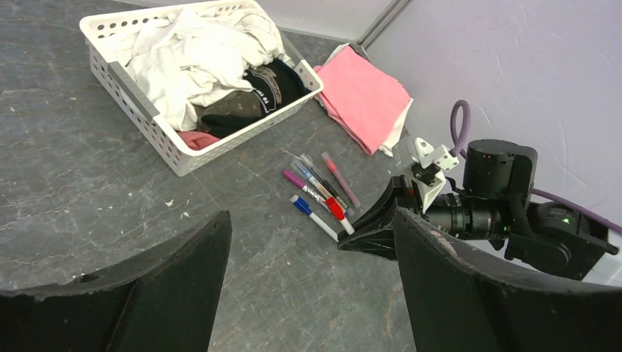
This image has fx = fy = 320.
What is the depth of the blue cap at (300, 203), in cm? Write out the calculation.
Physical span: about 3.9 cm
Edge pixels: (293, 196), (310, 213)
Span in pixels = sqrt((310 - 293)^2 + (213 - 196)^2) = 24 px
Depth = focal length * physical span / span in pixels = 320 * 3.9 / 24 = 52.0 cm
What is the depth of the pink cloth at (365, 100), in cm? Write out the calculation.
Physical span: about 20.3 cm
Edge pixels: (327, 62), (392, 127)
Span in pixels = sqrt((392 - 327)^2 + (127 - 62)^2) = 92 px
Depth = focal length * physical span / span in pixels = 320 * 20.3 / 92 = 70.6 cm
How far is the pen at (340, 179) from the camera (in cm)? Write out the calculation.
Physical span: about 12.1 cm
Edge pixels: (322, 153), (359, 206)
Span in pixels = sqrt((359 - 322)^2 + (206 - 153)^2) = 65 px
Depth = focal length * physical span / span in pixels = 320 * 12.1 / 65 = 59.6 cm
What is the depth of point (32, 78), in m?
0.383
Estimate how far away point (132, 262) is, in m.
0.086
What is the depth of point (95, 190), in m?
0.368
